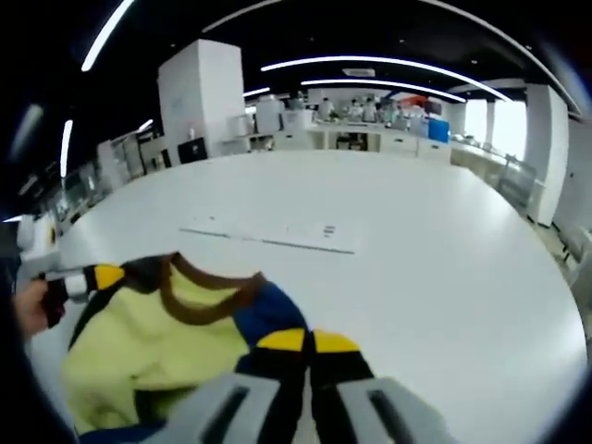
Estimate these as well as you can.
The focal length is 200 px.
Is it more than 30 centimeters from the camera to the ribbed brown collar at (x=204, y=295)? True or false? false
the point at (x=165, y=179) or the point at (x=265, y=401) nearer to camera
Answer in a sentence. Between the point at (x=165, y=179) and the point at (x=265, y=401), the one more in the foreground is the point at (x=265, y=401).
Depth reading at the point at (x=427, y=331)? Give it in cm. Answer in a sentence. Along the camera's viewing axis, the point at (x=427, y=331) is 12.3 centimeters out.
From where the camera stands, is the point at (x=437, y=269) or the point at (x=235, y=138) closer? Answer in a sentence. In the depth comparison of the point at (x=437, y=269) and the point at (x=235, y=138), the closer one is the point at (x=437, y=269).
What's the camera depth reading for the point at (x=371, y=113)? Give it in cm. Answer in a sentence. The camera is separated from the point at (x=371, y=113) by 451.7 centimeters.
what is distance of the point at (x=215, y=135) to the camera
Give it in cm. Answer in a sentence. From the viewpoint of this photo, the point at (x=215, y=135) is 218.2 centimeters away.
